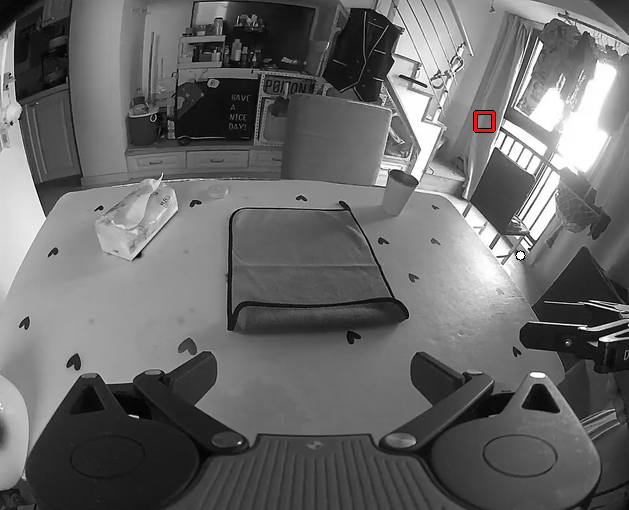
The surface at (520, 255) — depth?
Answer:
90.8 inches
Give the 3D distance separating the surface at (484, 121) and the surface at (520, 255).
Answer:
56.9 inches
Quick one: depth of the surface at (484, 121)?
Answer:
91.9 inches
